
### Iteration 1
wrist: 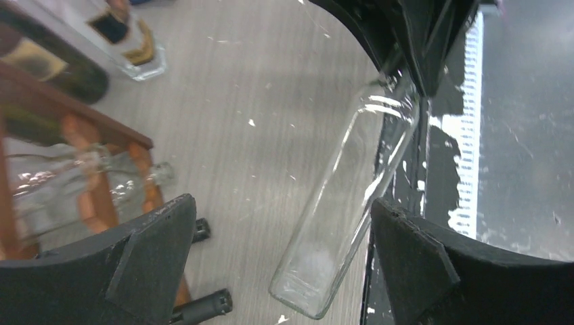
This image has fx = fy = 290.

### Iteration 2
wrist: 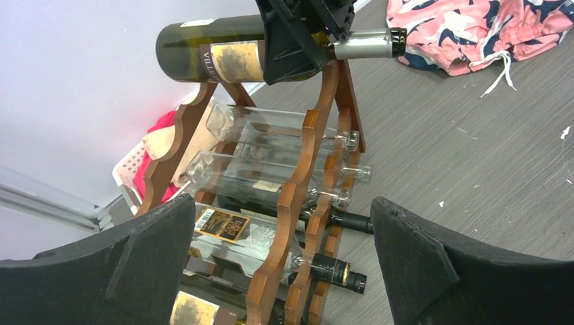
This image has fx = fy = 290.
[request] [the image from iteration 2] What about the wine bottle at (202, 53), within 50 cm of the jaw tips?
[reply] yes
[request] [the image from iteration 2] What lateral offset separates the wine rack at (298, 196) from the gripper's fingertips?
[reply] right: 1.5 cm
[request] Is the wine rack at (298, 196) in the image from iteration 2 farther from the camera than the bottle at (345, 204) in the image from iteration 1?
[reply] yes
